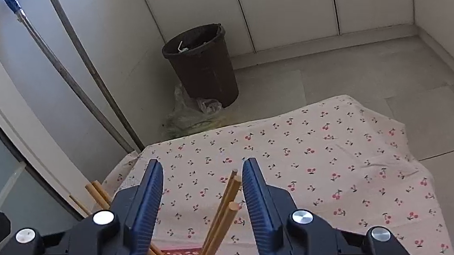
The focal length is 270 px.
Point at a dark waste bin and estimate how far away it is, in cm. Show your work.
Position in the image: (203, 68)
Opposite edges: (177, 74), (230, 62)
Span in the image = √((230 - 177)² + (74 - 62)²) = 54 px
Actual span ≈ 21.4 cm
Depth = focal length · actual span / span in the image = 270 · 21.4 / 54 = 107.0 cm
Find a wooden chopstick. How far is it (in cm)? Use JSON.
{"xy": [232, 207], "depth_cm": 19.5}
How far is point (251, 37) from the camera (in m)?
1.158
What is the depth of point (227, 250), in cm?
34.7
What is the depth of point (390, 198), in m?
0.300
